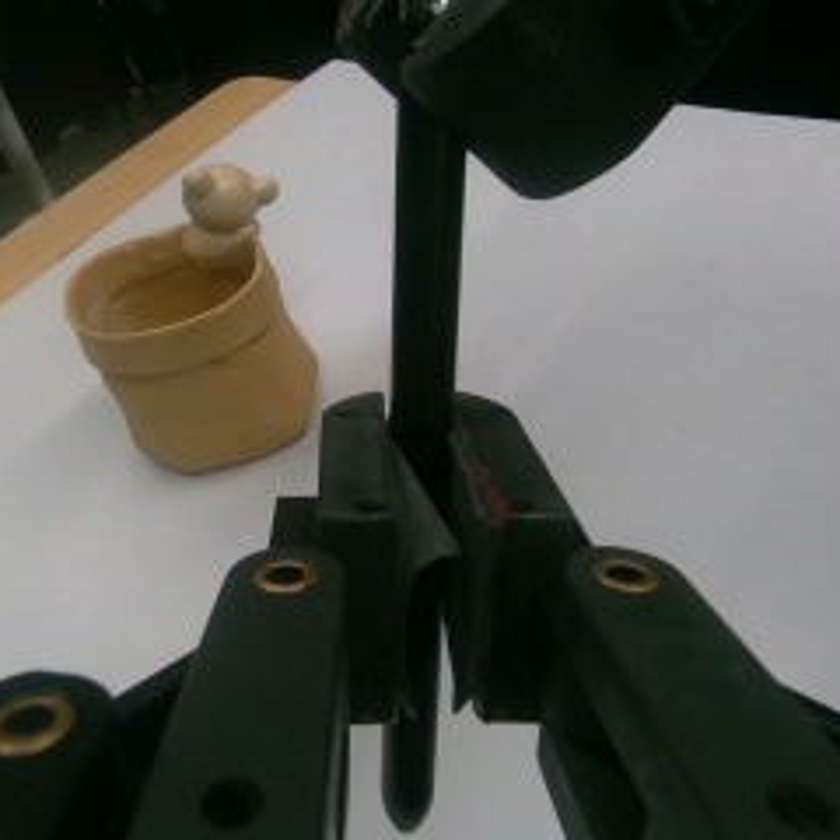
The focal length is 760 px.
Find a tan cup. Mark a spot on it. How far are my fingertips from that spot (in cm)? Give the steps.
Where the fingertips would meet: pixel (401, 470), depth ≈ 11.4 cm
Tan cup: pixel (194, 344), depth ≈ 26.3 cm
Forward = object depth - fingertip depth = 26.3 - 11.4 = 14.9 cm
Right of the fingertips ≈ -5.9 cm
Down from the fingertips ≈ -3.4 cm
Distance = √(forward² + right² + down²) = √(14.9² + (-5.9)² + (-3.4)²) = 16.4 cm
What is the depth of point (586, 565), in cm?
7.5
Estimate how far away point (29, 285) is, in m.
0.43
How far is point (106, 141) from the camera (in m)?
1.89
